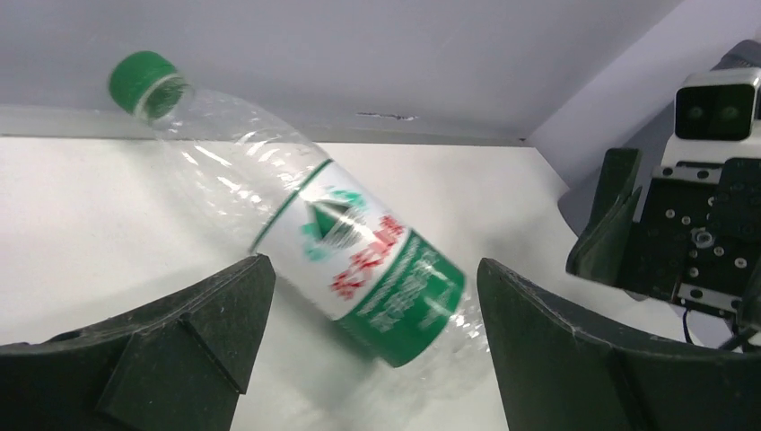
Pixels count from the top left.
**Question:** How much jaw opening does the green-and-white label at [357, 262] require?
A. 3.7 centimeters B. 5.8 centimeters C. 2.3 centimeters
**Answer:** B

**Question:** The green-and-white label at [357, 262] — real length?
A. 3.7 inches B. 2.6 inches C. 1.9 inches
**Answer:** A

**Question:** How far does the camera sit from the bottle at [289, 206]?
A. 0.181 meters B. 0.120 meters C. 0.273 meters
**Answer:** A

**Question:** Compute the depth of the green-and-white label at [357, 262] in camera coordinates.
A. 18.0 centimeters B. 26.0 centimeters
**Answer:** A

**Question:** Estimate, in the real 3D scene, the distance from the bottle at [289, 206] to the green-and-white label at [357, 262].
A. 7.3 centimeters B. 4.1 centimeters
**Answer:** B

